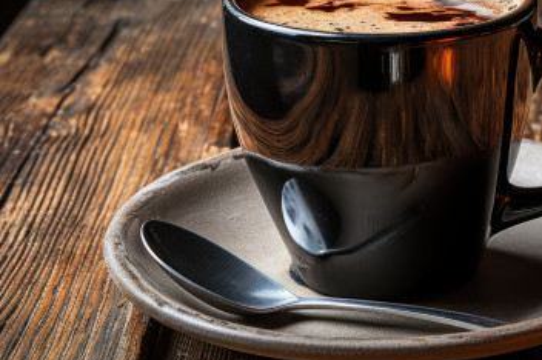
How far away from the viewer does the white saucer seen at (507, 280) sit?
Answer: The depth of the white saucer seen at (507, 280) is 48.4cm.
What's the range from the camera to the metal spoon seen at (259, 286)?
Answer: The metal spoon seen at (259, 286) appears at a camera distance of 46.6cm.
